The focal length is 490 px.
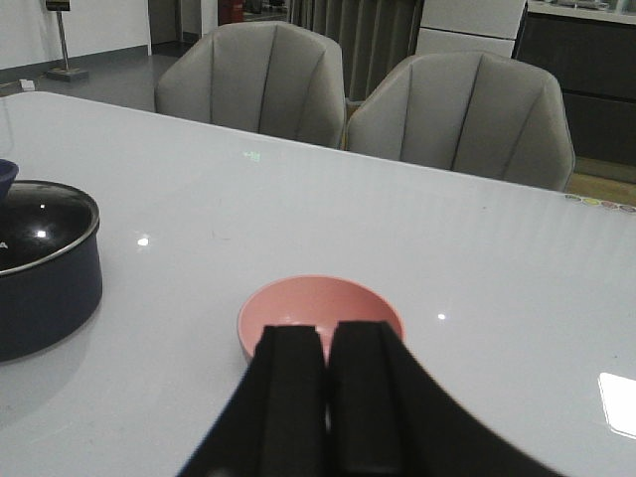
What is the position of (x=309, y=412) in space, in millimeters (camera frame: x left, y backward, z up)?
(1, -81, -31)

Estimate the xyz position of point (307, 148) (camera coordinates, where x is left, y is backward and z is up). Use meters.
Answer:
(0.014, -0.924, 0.149)

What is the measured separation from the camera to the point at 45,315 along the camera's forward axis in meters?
0.41

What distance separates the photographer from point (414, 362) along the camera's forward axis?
0.10 meters

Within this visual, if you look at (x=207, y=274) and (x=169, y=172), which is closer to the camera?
(x=207, y=274)

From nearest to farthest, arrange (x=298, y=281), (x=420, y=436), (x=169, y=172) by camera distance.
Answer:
(x=420, y=436), (x=298, y=281), (x=169, y=172)

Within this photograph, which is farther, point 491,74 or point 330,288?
point 491,74

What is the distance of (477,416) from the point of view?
0.40 m

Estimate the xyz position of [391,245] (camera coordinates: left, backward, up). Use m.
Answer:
(-0.098, -0.630, -0.024)

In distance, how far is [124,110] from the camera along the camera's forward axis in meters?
1.03

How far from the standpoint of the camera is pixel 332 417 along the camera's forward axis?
8.8cm

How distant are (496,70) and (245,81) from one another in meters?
0.60

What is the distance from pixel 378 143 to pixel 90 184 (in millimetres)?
640

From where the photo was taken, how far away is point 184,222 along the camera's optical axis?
64.0 centimetres

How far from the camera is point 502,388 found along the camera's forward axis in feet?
1.41

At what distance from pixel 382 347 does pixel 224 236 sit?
0.53 meters

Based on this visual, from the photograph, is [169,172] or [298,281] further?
[169,172]

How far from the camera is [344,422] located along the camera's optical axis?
0.268ft

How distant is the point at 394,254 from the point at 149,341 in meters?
0.31

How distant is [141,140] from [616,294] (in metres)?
0.77

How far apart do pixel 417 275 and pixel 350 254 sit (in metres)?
0.09

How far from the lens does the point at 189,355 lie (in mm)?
431

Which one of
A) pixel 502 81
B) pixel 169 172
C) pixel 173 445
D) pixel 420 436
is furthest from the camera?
pixel 502 81
